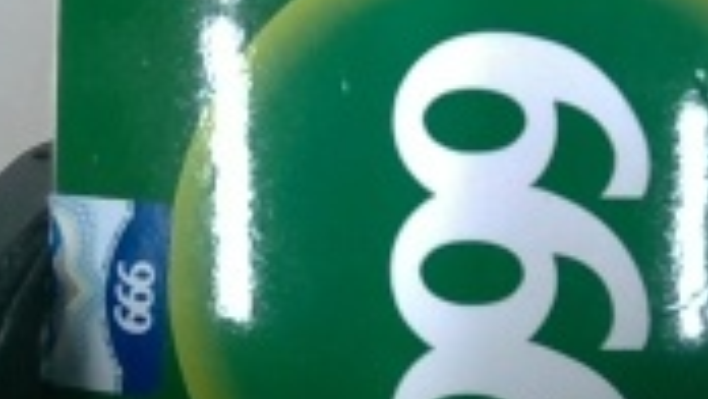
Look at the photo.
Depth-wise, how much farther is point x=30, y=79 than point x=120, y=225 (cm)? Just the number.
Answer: 17.6
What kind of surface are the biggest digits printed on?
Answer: A shiny green surface
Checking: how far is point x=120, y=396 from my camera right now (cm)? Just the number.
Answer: 7.7
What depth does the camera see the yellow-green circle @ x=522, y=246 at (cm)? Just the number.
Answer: 7.2
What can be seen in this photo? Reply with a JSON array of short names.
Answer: ["large printed digits", "curved band", "small label with digits", "bright reflections", "dark object at the left edge"]
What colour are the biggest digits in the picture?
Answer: White
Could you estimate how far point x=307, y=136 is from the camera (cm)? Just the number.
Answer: 7.2
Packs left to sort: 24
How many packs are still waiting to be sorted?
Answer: 24 packs
